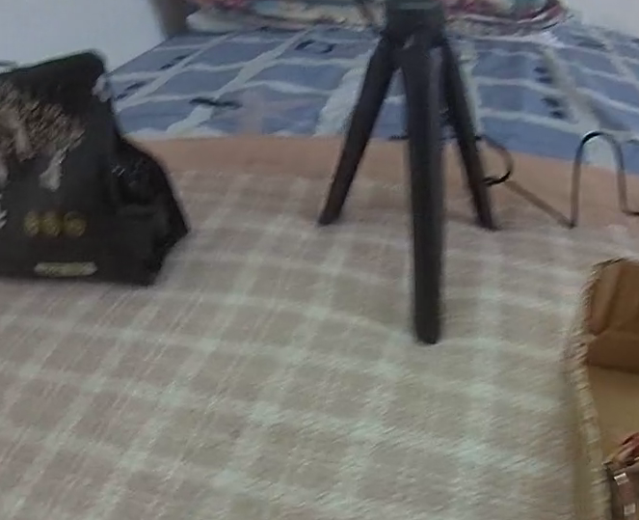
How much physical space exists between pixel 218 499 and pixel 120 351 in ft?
0.387

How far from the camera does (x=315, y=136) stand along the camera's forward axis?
54.8 cm

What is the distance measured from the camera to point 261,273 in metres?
0.368

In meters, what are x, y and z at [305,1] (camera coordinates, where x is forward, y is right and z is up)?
(1.055, -0.013, 0.497)

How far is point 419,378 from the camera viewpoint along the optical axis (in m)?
0.286

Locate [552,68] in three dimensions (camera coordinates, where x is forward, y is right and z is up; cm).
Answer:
(87.5, 37.0, 32.8)

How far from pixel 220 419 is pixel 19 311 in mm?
179

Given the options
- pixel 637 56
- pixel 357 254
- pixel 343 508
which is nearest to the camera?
pixel 343 508

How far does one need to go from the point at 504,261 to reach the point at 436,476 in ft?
0.587

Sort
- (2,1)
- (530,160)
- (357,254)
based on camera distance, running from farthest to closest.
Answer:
(2,1)
(530,160)
(357,254)

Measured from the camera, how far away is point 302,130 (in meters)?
0.606

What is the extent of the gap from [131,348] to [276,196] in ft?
0.602

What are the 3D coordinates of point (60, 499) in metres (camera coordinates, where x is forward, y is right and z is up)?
(0.230, -0.115, -0.102)

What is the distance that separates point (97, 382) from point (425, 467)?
17.2 cm

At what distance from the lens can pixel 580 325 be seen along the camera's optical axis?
220 mm

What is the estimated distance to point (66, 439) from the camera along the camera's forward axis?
0.259 meters

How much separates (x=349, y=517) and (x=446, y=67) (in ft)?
0.785

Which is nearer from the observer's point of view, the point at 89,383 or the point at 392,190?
the point at 89,383

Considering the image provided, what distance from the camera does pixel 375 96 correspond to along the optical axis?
34.5cm

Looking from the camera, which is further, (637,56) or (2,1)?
(637,56)

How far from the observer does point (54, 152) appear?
1.106ft

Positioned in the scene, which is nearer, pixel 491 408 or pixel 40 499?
pixel 40 499

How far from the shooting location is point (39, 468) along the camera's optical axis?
24.5 cm
